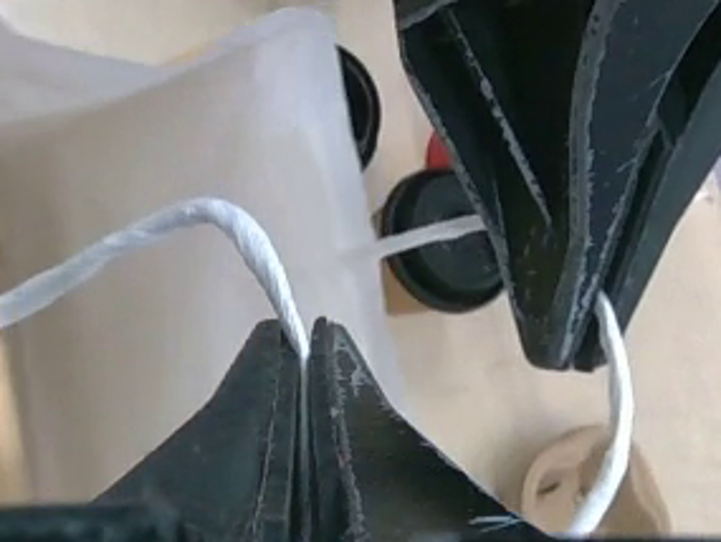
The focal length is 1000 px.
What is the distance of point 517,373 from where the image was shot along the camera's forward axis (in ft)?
2.33

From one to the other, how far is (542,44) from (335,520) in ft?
0.42

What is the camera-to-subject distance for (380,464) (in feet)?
0.30

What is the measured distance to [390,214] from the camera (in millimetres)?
581

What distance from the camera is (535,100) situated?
0.19 m

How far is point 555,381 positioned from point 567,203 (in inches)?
21.74

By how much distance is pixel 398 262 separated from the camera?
22.59 inches

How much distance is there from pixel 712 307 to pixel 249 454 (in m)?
0.77

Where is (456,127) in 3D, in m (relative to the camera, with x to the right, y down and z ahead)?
(0.020, -0.031, 0.213)

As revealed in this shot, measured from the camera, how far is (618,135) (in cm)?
17.1

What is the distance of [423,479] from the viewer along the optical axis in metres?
0.09

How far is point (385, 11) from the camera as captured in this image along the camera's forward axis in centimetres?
72.8

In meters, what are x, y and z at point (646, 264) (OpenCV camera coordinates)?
(0.056, -0.001, 0.197)

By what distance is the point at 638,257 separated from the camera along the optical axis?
0.638ft

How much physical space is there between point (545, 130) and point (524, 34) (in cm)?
1.9

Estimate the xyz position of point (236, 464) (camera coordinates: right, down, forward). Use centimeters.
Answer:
(-1.1, 1.7, 9.1)
